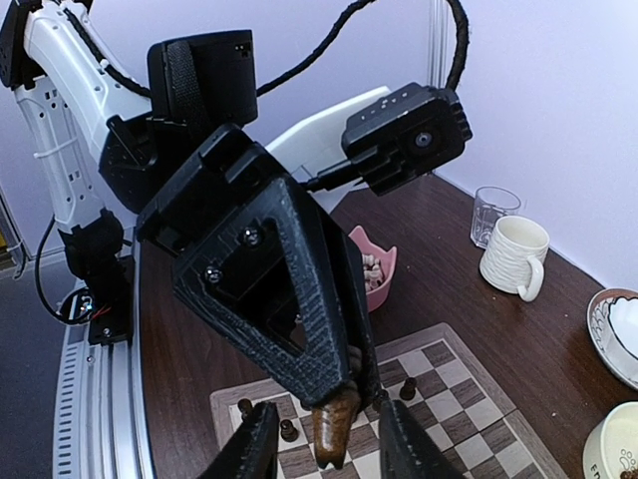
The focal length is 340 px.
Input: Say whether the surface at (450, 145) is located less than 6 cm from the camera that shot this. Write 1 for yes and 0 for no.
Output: 0
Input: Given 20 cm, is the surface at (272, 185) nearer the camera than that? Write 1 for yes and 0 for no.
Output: 1
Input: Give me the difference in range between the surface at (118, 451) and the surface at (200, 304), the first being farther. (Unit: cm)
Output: 14.3
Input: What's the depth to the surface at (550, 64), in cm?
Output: 47.6
